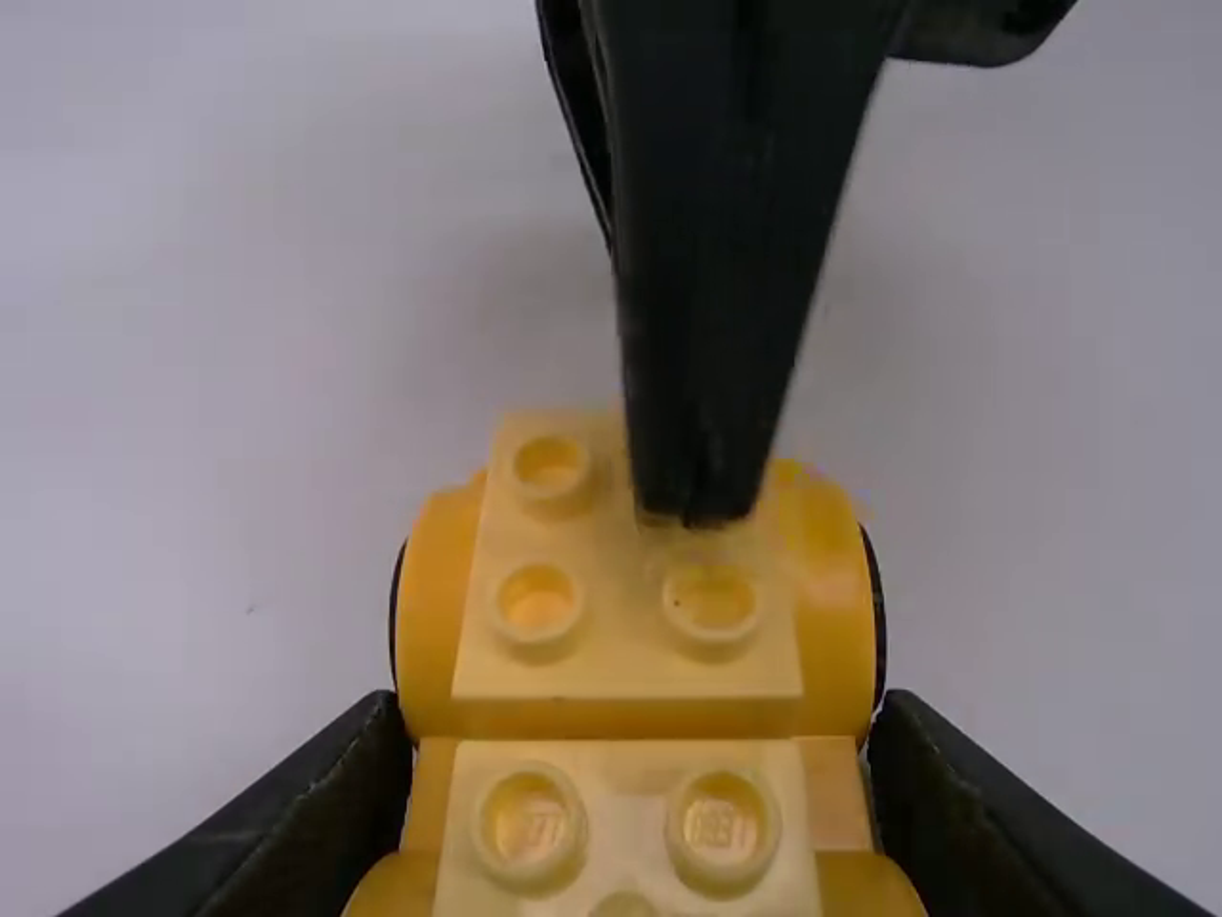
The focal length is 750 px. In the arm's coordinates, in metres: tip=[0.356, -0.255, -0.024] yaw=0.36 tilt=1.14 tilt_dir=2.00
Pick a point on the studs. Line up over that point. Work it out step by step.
Studs: at (539, 604)
Where the gripper would land: (631, 736)
Offset right in the image ≈ -0.005 m
Offset up in the image ≈ 0.003 m
Image right, in the arm's axes = (cos(yaw), sin(yaw)) = (cos(0.36), sin(0.36)) = (0.936, 0.352)
Image up, in the arm's axes = (-sin(yaw), cos(yaw)) = (-0.352, 0.936)
Move = offset right × image right + offset up × image up = -0.005 × (0.936, 0.352) + 0.003 × (-0.352, 0.936) = (-0.006, 0.001) m
Goal = tip + move = (0.356, -0.255) + (-0.006, 0.001) = (0.350, -0.254) m
Distance to move = √((-0.006)² + 0.001²) = 0.006 m
Lined up before moving (within 0.02 m)? 0.006 < 0.02, so yes
